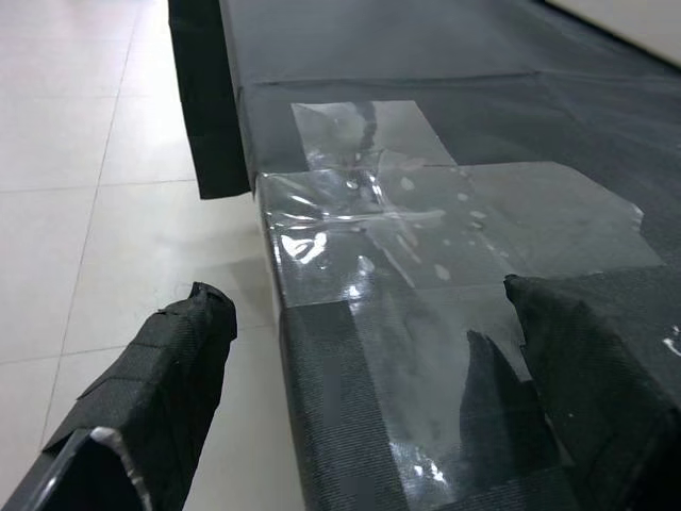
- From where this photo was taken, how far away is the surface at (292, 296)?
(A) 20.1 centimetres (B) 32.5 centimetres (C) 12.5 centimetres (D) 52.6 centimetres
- (C)
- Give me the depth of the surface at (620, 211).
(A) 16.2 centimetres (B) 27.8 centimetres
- (A)
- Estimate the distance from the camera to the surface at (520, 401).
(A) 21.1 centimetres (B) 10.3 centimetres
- (B)
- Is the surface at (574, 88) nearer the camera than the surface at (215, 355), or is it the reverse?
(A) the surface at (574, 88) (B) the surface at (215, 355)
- (B)
